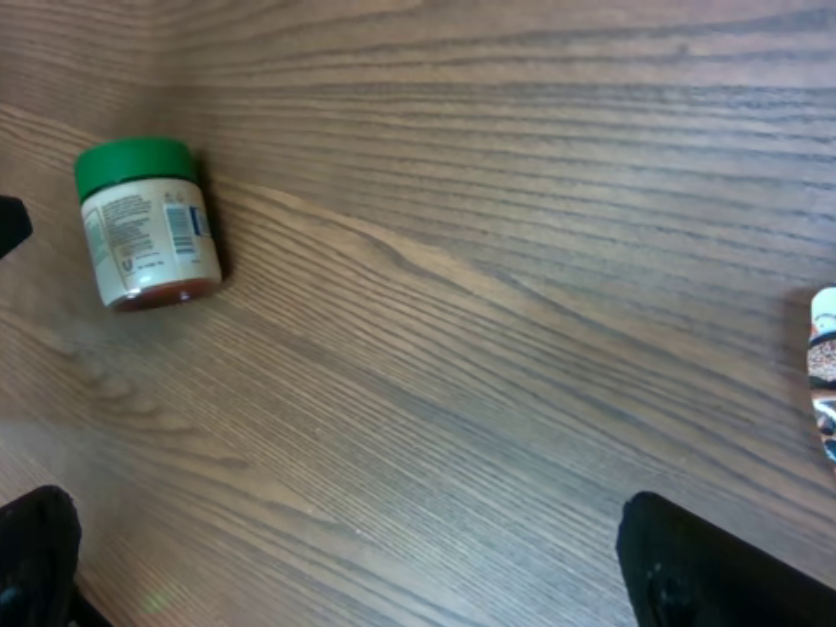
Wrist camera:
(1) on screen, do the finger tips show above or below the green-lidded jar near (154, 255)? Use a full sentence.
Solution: In the photo, the finger tips are below the green-lidded jar near (154, 255).
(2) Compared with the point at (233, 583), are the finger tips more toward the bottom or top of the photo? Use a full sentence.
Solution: The finger tips are nearer the top of the photo than the point at (233, 583).
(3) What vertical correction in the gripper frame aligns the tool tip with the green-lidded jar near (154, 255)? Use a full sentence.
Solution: The gripper's vertical error to the green-lidded jar near (154, 255), expressed in its own frame, is 0.9 inches down.
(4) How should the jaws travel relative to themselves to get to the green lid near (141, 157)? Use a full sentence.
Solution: Along the gripper's own axes, the green lid near (141, 157) is offset from the fingertips by 4.5 inches left, 0.8 inches up and 9.2 inches forward.
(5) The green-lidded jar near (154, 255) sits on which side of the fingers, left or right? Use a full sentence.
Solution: To line up with the green-lidded jar near (154, 255), the gripper must shift left.
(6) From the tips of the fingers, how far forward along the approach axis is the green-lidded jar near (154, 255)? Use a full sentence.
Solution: The axial distance from the jaws to the green-lidded jar near (154, 255) is 8.0 inches.
